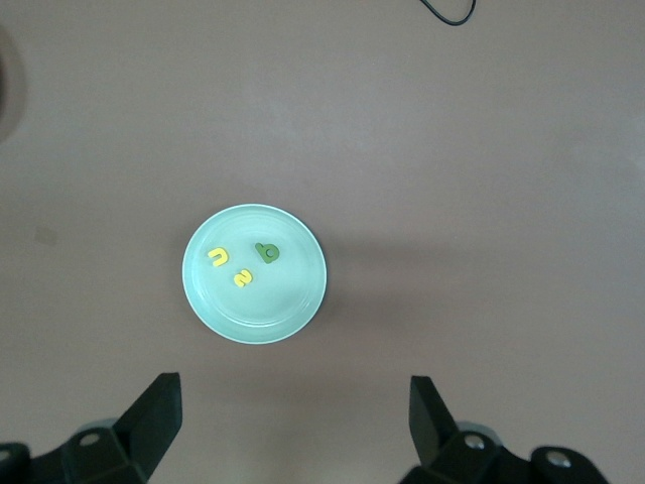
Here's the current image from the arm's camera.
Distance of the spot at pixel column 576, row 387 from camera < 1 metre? yes
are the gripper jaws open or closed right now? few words open, spread apart
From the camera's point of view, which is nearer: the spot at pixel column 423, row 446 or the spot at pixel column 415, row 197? the spot at pixel column 423, row 446
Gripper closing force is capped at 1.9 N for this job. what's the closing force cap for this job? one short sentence The closing force is capped at 1.9 N.
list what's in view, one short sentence There's a pale turquoise plate with two yellow letter-like pieces and one green one on it, a bit of dark cable at the top, a dark round shape at the left edge, and two black gripper jaws.
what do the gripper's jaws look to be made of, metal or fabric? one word Metal
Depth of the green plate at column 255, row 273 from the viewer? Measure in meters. 0.558 metres
